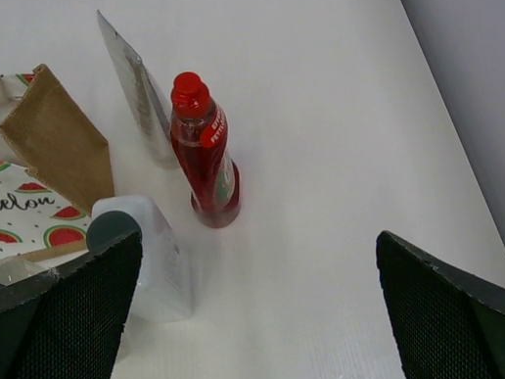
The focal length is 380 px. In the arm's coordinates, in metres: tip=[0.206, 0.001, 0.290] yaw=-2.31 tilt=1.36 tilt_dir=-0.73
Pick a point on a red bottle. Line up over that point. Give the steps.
Red bottle: pixel (198, 119)
Spot straight below the gripper: (263, 331)
Gap right in the picture ≈ -0.050 m
Gap up in the picture ≈ 0.130 m
Picture right, in the arm's axes = (cos(yaw), sin(yaw)) = (cos(-2.31), sin(-2.31)) = (-0.674, -0.739)
Picture up, in the arm's axes = (-sin(yaw), cos(yaw)) = (0.739, -0.674)
Move = gap right × picture right + gap up × picture up = -0.050 × (-0.674, -0.739) + 0.130 × (0.739, -0.674) = (0.130, -0.051) m
Target = tip + move = (0.206, 0.001) + (0.130, -0.051) = (0.336, -0.050) m
Distance to move = √(0.130² + (-0.051)²) = 0.140 m
Lined up to begin with (within 0.02 m)? 0.140 ≥ 0.02, so no
